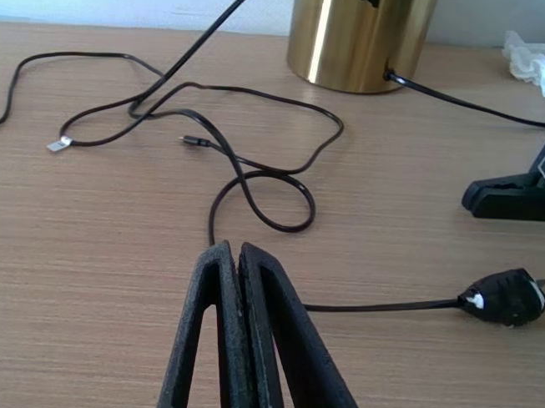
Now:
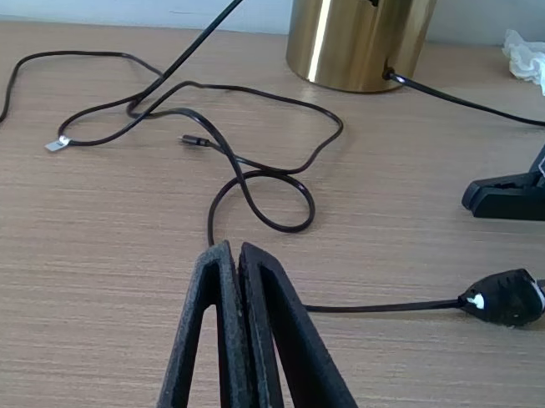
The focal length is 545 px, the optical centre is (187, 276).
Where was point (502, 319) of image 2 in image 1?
[501, 318]
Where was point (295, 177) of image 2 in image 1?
[296, 177]
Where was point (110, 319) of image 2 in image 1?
[111, 318]
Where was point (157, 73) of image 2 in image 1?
[158, 74]
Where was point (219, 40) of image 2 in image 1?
[219, 41]
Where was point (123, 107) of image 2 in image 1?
[125, 107]
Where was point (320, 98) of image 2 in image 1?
[320, 99]
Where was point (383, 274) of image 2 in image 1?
[383, 274]
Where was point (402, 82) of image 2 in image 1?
[403, 83]
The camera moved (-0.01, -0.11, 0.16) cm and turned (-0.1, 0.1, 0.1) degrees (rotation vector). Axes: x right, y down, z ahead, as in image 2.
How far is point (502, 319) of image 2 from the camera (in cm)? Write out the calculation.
Match in image 1: (501, 318)
Lens distortion: small
Without the rotation = (501, 318) rotated by (0.1, -0.1, -0.1) degrees = (500, 316)
Shift in y = 316 - 319 = -3 px, too small to triangulate
Estimated depth ~ 30.7 cm
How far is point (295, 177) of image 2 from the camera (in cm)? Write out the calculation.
Match in image 1: (296, 177)
Lens distortion: small
Without the rotation = (296, 177) rotated by (0.1, -0.1, -0.1) degrees = (295, 176)
Shift in y = 176 - 177 = -1 px, too small to triangulate
Estimated depth ~ 39.7 cm
